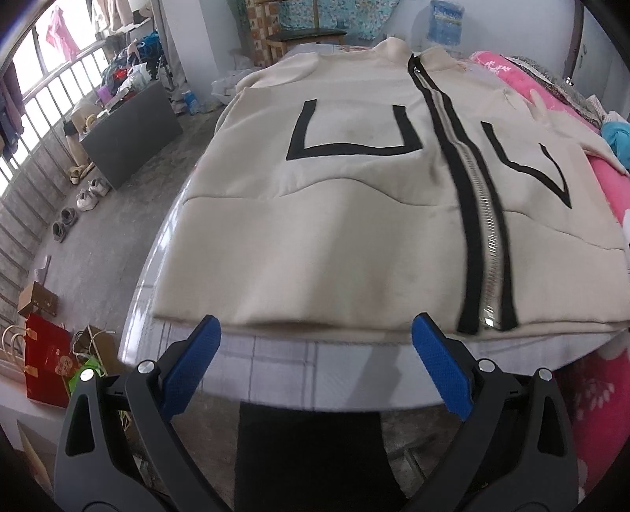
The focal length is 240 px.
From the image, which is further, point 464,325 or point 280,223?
point 280,223

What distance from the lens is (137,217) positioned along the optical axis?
912 millimetres

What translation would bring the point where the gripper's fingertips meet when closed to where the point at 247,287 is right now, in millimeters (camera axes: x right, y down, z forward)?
(-39, -15, 2)

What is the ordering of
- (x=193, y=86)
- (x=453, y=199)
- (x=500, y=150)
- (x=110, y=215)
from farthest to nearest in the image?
(x=193, y=86) > (x=110, y=215) > (x=500, y=150) > (x=453, y=199)

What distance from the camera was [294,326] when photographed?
0.397 feet

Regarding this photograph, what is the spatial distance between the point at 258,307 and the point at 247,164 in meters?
0.122

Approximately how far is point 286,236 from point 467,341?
0.406 feet

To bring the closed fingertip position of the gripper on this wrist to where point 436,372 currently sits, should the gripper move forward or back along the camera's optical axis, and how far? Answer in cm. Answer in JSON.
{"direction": "back", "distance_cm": 5.2}

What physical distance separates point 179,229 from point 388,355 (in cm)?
15.8

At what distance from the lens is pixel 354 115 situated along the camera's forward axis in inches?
8.52

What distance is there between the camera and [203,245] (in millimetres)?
148

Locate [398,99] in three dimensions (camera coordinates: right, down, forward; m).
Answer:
(0.099, -0.185, 0.240)

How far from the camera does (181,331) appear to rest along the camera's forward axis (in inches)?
4.97

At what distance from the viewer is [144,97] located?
887 mm

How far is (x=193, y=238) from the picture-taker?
5.89 inches

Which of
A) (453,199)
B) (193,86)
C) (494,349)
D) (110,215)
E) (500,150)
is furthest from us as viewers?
(193,86)

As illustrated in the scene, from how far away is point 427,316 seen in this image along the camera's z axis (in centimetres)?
9.8

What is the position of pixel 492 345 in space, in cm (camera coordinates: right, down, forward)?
(10.3, 5.5, 10.7)

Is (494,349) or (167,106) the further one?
(167,106)

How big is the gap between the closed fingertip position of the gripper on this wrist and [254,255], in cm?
5.1

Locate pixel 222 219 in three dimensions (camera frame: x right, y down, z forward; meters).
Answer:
(-0.065, -0.023, 0.157)

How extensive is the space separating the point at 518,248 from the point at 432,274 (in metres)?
0.078

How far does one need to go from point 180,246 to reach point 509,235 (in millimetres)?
231

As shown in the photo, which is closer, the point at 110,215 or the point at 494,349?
the point at 494,349

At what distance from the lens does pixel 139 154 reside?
108.1 cm

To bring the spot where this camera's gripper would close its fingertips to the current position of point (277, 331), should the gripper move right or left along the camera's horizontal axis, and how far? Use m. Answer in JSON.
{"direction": "left", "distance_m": 0.021}

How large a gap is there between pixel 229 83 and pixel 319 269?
1.718 meters
